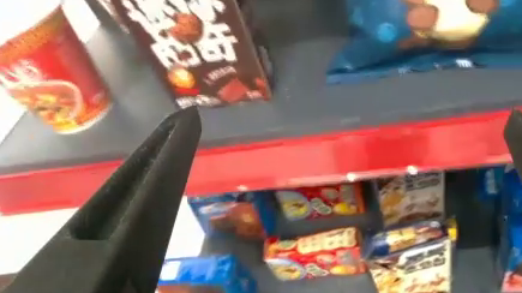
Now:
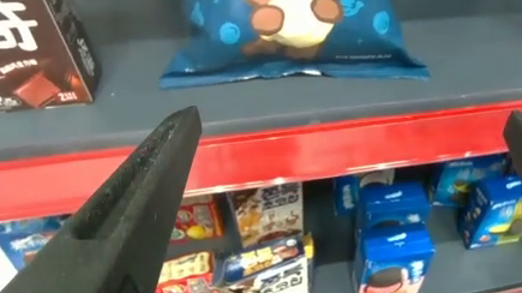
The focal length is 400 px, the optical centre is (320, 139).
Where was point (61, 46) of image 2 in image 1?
[252, 55]
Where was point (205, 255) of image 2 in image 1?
[352, 230]
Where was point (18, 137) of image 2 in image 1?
[221, 128]
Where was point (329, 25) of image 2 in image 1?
[484, 17]
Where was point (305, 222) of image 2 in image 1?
[446, 205]
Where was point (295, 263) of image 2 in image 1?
[439, 244]
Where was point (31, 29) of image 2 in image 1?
[233, 44]
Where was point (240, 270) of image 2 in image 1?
[386, 247]
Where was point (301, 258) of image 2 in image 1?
[445, 240]
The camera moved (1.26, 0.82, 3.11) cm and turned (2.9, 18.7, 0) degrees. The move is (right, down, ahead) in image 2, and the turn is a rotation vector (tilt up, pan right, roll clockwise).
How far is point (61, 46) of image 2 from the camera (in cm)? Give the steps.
In image 1: (252, 55)
Lens distortion: small
Corrected for the turn = (252, 55) rotated by (-2.9, -18.7, 0) degrees = (106, 67)
Parallax in x = 106 - 61 = 45 px
Pixels from centre = 106 - 320 = -214 px
Depth = (focal length · move right - pixels from centre · move ahead) / parallax = (400 · 1.26 - (-214) · 3.11) / 45 = (504 - (-665.54)) / 45 = 1169.54 / 45 = 26.0 cm
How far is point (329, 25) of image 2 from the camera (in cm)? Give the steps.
In image 1: (484, 17)
Lens distortion: small
Corrected for the turn = (484, 17) rotated by (-2.9, -18.7, 0) degrees = (344, 47)
Parallax in y = 47 - 25 = 22 px
Pixels from centre = 47 - 139 = -92 px
Depth = (focal length · move down - pixels from centre · move ahead) / parallax = (400 · 0.82 - (-92) · 3.11) / 22 = (328 - (-286.12)) / 22 = 614.12 / 22 = 27.9 cm
